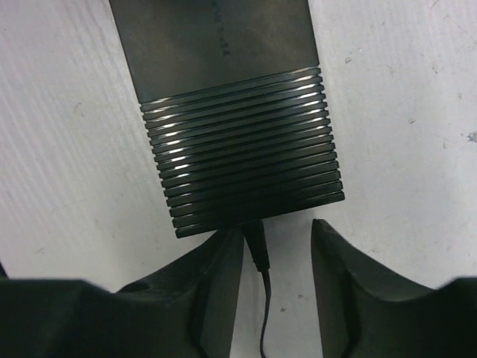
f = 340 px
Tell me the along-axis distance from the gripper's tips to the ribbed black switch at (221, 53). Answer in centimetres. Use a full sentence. Depth-wise, along the approach, the ribbed black switch at (221, 53) lies in front of the fingers by 2.6cm.
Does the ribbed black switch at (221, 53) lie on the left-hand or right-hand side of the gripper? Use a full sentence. To grasp the ribbed black switch at (221, 53), the jaws have to slide left.
